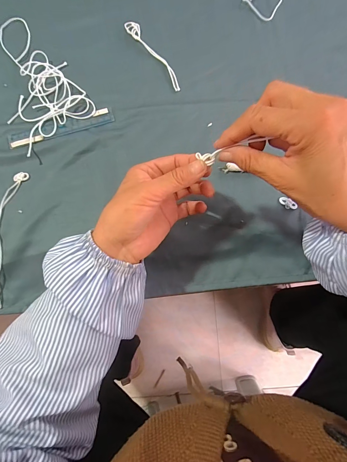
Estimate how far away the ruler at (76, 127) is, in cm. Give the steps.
Opposite edges: (9, 143), (112, 113)
True span ≈ 16.0 cm
Span in pixels = √((112 − 9)² + (143 − 113)²) = 107 px
Focal length ≈ 260 px
Depth = focal length × true span ÷ span in pixels = 260 × 16.0 ÷ 107 = 38.9 cm
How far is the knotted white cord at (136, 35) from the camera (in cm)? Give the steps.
Opposite edges: (126, 21), (180, 88)
True span ≈ 13.5 cm
Span in pixels = √((180 − 126)² + (88 − 21)²) = 86 px
Depth = focal length × true span ÷ span in pixels = 260 × 13.5 ÷ 86 = 40.8 cm
